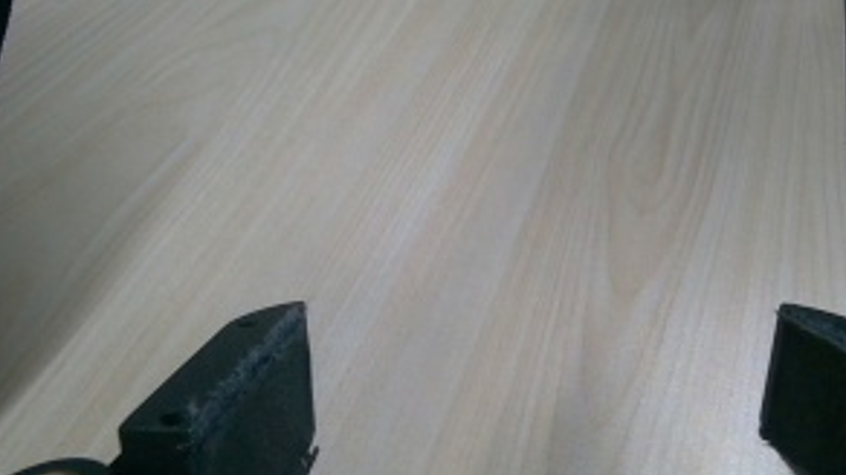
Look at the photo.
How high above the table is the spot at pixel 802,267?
0.0 centimetres

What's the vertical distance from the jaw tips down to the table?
5.8 centimetres

